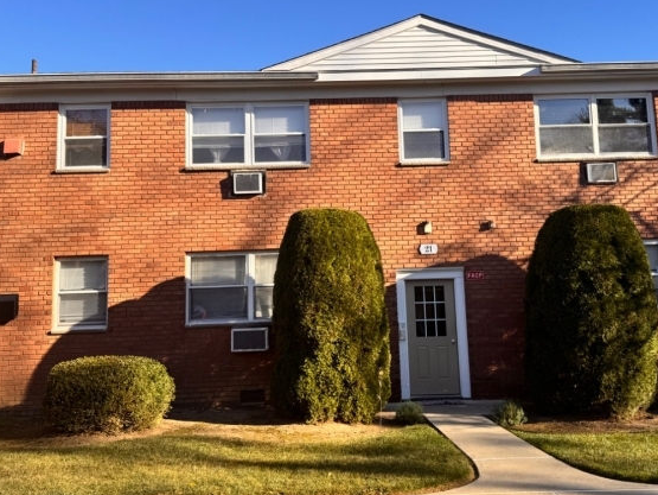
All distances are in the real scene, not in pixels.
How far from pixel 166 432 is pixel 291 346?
1.93m

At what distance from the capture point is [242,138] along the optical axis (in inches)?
459

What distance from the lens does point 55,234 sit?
11.3 meters

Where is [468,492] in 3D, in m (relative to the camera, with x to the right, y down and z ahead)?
(1.21, 2.11, 5.97)

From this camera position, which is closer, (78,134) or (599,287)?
(599,287)

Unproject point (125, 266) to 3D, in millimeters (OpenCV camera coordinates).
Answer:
(-3307, 300, 11265)

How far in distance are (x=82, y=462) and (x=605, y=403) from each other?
6.46m

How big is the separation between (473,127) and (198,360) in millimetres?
5979

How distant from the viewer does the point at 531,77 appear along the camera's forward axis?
11495mm

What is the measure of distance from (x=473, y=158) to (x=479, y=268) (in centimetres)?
188

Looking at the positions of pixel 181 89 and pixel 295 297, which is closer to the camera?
pixel 295 297

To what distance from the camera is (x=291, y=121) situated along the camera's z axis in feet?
38.6

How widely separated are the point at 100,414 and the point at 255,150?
494 centimetres

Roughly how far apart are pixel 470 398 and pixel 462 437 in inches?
112

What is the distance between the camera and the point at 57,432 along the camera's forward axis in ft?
30.3

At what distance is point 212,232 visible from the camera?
1137 cm

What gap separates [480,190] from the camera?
37.5ft

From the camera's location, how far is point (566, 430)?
340 inches

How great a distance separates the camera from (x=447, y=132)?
11.6 m

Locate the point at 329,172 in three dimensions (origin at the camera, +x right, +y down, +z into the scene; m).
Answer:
(0.00, -1.26, 11.50)
